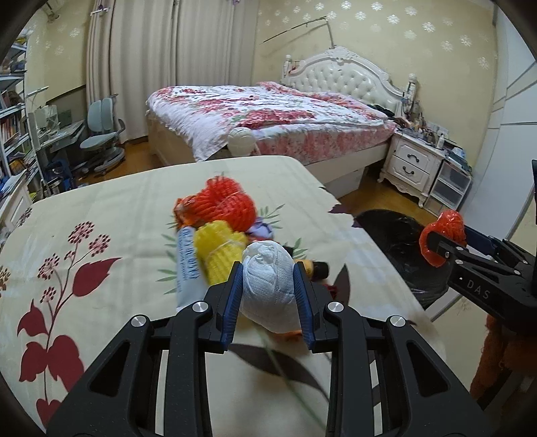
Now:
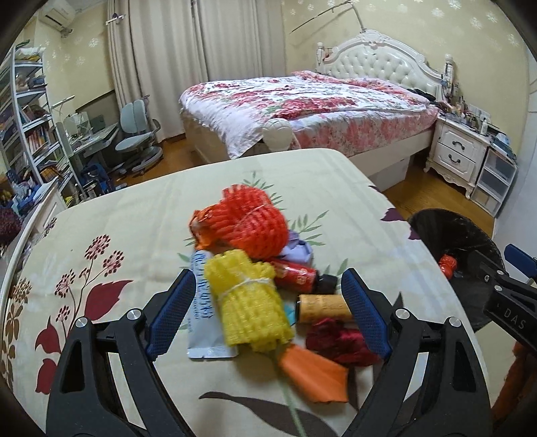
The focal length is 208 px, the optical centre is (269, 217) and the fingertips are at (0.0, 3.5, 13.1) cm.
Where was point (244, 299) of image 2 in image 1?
[228, 254]
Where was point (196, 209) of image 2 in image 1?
[179, 198]
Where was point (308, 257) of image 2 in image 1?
[270, 235]
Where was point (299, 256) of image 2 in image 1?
[263, 233]
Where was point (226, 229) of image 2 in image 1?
[209, 209]
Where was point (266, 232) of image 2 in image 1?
[241, 210]
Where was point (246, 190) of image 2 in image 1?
[226, 180]
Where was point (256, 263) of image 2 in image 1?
[234, 231]
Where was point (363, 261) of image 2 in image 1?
[313, 240]
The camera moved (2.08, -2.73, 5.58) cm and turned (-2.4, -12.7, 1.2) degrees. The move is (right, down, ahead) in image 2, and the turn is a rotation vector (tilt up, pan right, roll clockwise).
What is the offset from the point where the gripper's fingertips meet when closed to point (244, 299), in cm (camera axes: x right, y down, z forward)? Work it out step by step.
In image 1: (228, 254)
Lens distortion: too large to triangulate
Estimated depth ≈ 12.2 cm
Right of the camera ≈ -1.6 cm
Down from the camera ≈ 5.1 cm
From the fingertips = (right, down, depth) − fingertips = (-1.6, 5.1, 12.2) − (0.0, 3.5, 13.1) = (-1.6, 1.6, -0.9) cm
Between the fingers? maybe
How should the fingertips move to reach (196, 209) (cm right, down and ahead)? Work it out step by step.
In image 1: (179, 198)
Lens distortion: too large to triangulate
Estimated depth ≈ 27.9 cm
Right of the camera ≈ -10.2 cm
Down from the camera ≈ -1.1 cm
From the fingertips = (right, down, depth) − fingertips = (-10.2, -1.1, 27.9) − (0.0, 3.5, 13.1) = (-10.2, -4.6, 14.8) cm
Between the fingers? no
